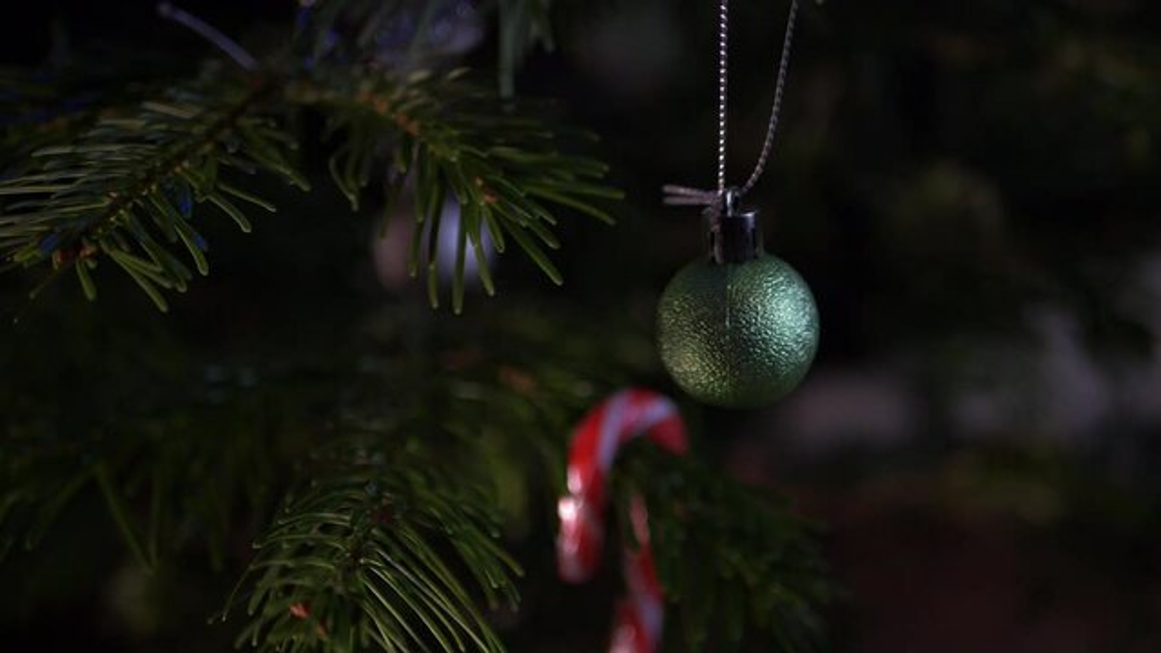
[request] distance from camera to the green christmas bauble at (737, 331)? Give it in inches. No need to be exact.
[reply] 13 inches.
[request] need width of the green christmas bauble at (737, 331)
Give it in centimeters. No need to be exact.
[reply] 3 centimeters.
